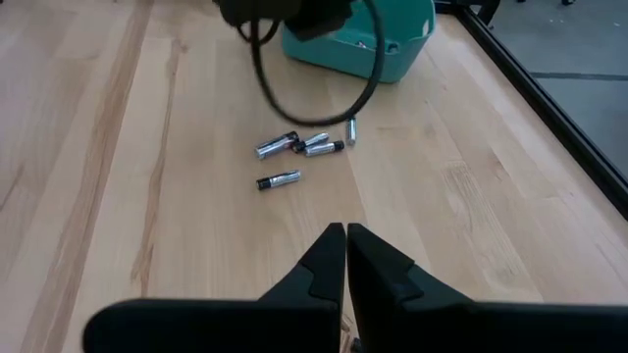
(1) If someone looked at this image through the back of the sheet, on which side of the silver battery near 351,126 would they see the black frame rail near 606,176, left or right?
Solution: left
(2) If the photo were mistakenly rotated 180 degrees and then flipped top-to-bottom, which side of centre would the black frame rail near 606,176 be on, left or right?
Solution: left
